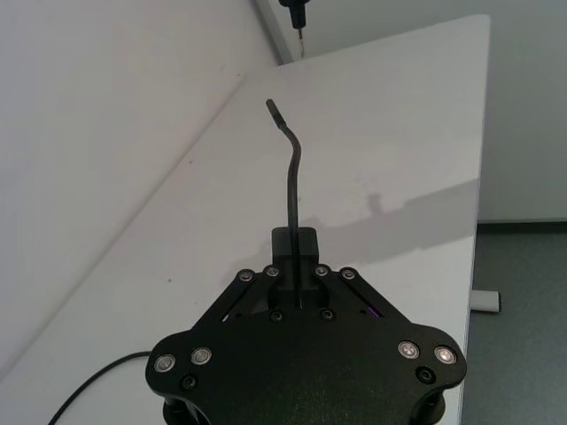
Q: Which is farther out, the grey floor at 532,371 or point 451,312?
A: The grey floor at 532,371.
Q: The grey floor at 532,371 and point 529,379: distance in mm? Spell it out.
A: Twenty-three millimetres.
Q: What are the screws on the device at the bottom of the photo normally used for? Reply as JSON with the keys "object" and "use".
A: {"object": "screws", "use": "fastening parts together"}
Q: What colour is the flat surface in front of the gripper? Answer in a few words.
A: White
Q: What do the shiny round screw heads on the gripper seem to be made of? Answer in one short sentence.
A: They seem to be made of metal.
